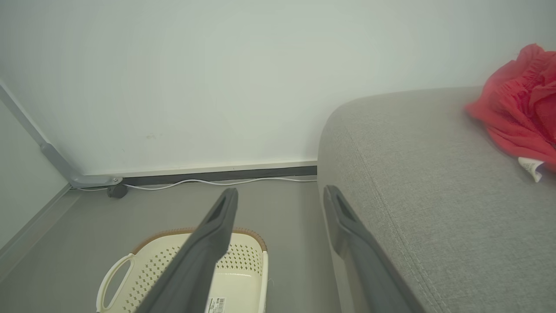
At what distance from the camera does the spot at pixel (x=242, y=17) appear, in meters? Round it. 0.51 meters.
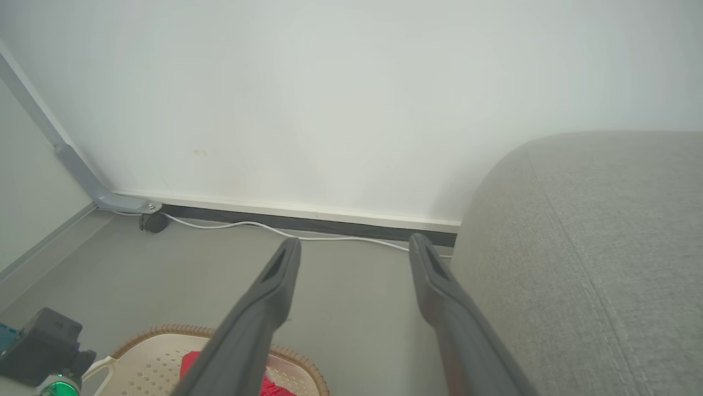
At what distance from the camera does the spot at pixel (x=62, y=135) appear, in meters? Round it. 0.66 meters.
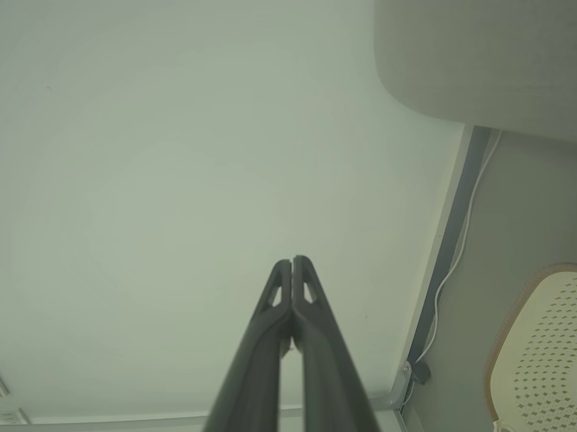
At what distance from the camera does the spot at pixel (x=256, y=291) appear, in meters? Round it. 0.77 meters.
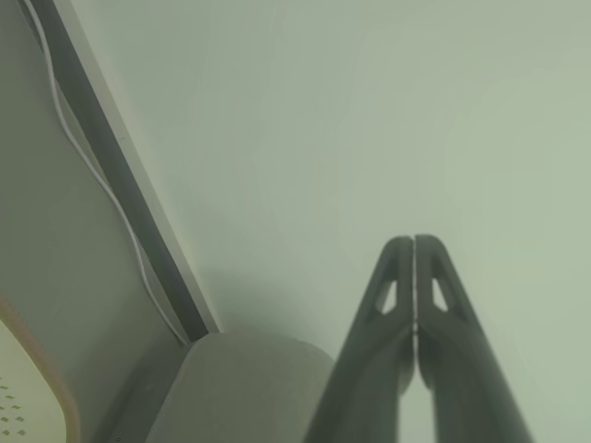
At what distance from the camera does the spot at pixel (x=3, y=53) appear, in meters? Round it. 0.66 meters.
